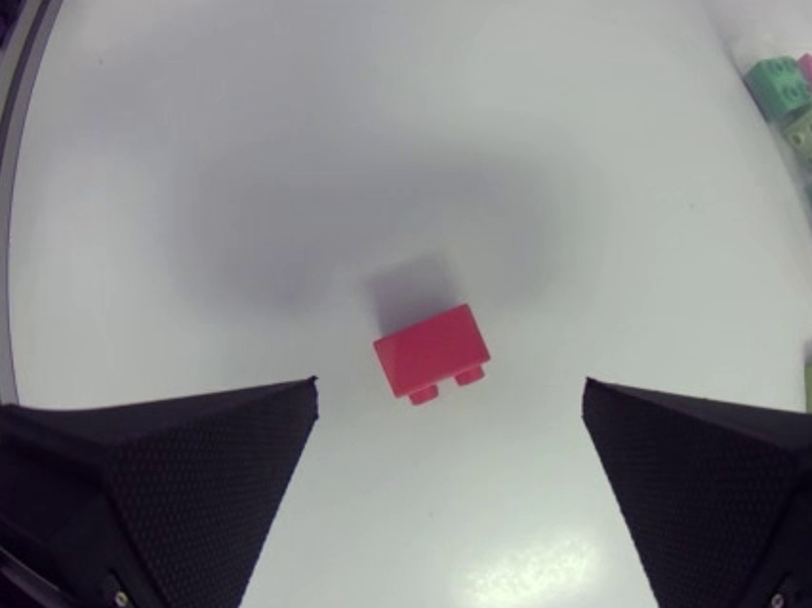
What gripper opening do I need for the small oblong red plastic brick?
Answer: 20 mm.
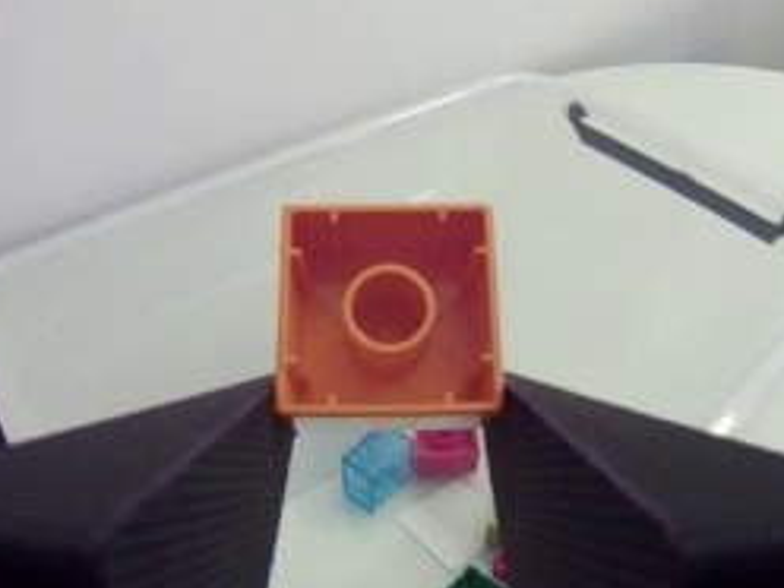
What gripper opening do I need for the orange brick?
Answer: 33 mm.
